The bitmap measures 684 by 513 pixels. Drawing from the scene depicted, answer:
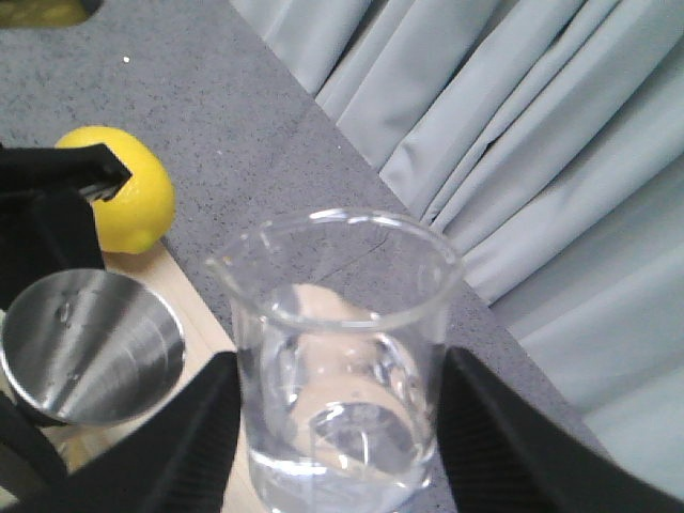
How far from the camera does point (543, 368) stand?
57.3cm

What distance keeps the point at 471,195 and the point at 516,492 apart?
0.504 metres

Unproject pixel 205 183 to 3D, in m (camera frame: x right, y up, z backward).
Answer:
(-0.120, 0.053, -0.448)

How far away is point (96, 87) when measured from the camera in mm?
444

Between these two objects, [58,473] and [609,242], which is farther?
[609,242]

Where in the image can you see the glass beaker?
(337, 342)

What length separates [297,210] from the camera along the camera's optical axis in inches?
19.63

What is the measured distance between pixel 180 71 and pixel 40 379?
0.446 meters

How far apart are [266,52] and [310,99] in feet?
0.269

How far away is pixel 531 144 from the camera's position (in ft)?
1.674

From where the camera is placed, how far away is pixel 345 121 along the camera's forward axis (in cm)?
62.8

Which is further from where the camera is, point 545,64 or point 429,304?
point 545,64

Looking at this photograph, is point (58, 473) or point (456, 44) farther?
point (456, 44)

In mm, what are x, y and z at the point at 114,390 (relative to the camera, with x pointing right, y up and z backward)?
(-64, -40, -146)

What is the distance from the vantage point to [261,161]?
1.674 feet

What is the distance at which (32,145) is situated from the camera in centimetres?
37.0

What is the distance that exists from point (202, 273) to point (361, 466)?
0.998ft

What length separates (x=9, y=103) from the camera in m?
0.382
